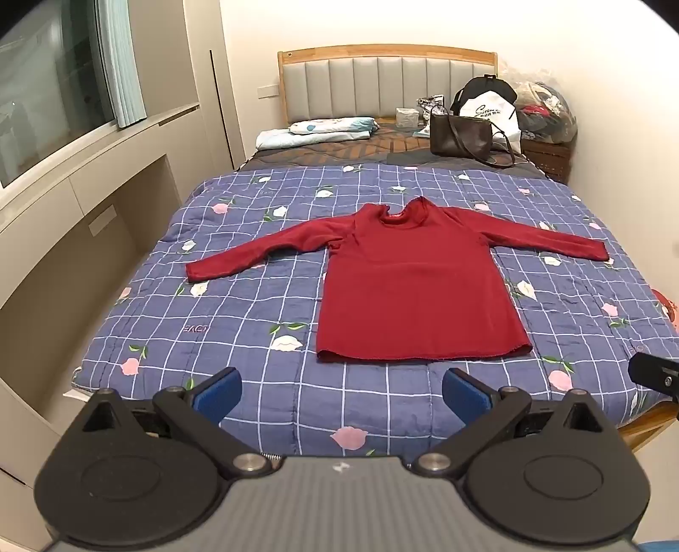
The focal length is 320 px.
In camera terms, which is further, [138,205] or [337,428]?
[138,205]

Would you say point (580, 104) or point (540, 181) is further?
point (580, 104)

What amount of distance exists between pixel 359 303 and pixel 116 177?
1.246 m

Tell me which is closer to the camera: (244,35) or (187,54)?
(187,54)

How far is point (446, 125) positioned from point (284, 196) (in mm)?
848

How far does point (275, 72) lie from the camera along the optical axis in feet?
6.192

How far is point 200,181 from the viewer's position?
1753 millimetres

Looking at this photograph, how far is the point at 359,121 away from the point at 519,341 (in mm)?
1462

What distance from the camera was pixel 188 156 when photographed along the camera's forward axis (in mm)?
1595

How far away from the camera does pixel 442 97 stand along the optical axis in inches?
66.01

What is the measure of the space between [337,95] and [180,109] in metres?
1.013

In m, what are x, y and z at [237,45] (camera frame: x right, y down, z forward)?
(-0.794, -1.894, 1.731)

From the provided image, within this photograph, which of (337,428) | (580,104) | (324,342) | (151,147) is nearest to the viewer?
(337,428)

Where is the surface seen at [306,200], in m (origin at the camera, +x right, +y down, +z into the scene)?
(-0.113, -0.298, 0.957)

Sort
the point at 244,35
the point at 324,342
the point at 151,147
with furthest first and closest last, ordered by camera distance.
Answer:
the point at 244,35 → the point at 151,147 → the point at 324,342

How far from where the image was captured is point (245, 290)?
2.214ft

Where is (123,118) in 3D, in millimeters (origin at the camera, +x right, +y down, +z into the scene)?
(-1414, -1142, 1426)

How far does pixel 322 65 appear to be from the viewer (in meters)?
1.655

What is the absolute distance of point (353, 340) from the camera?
21.37 inches

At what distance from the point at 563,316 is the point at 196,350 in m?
0.738

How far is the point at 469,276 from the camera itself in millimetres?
634

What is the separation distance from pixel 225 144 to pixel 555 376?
7.805 feet

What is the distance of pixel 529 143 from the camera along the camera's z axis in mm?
1693
